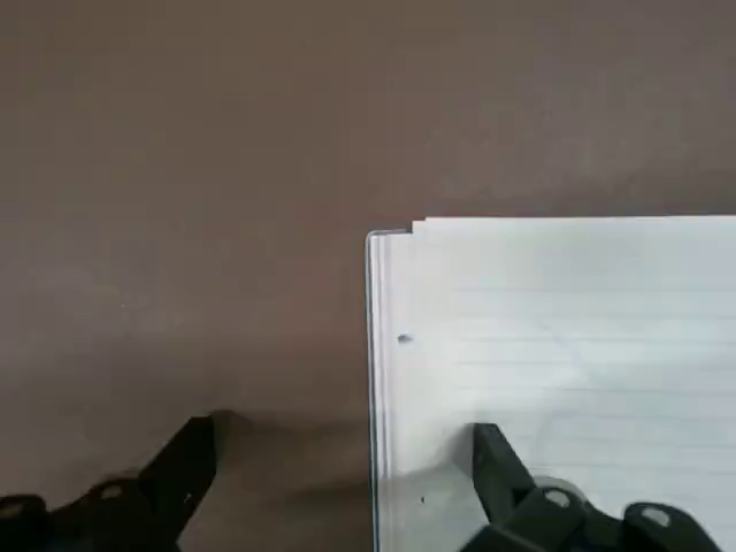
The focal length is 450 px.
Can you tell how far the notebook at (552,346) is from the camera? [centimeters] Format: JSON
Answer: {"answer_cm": 14.2}
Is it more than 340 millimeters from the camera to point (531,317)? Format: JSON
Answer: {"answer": false}
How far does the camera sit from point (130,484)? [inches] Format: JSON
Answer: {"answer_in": 3.9}
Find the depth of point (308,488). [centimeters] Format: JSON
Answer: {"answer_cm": 14.8}
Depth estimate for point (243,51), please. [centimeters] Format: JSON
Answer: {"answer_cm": 15.0}
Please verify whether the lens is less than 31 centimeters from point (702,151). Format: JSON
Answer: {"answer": true}
